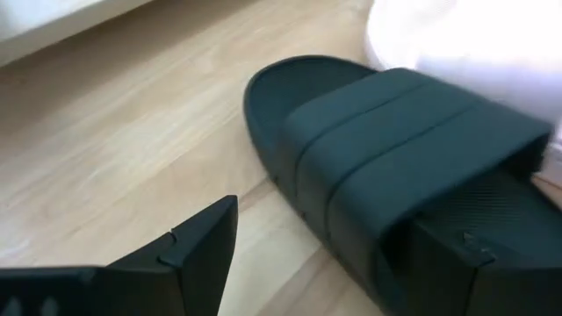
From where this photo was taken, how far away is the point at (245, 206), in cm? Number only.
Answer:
15.3
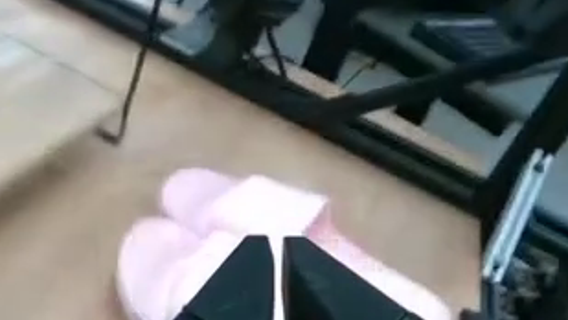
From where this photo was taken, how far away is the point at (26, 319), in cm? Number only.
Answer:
36.7
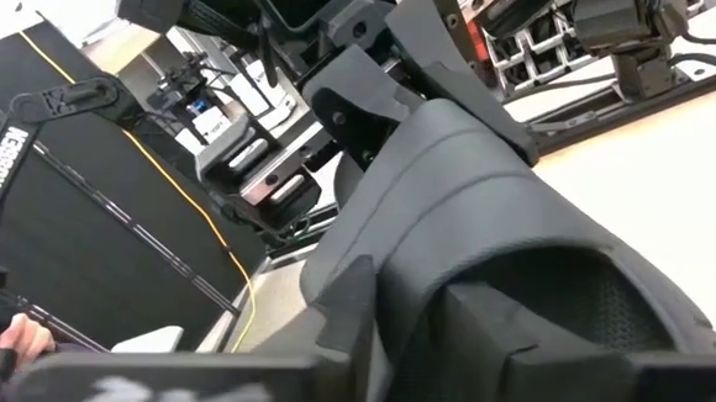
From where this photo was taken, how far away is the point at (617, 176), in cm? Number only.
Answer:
43.4
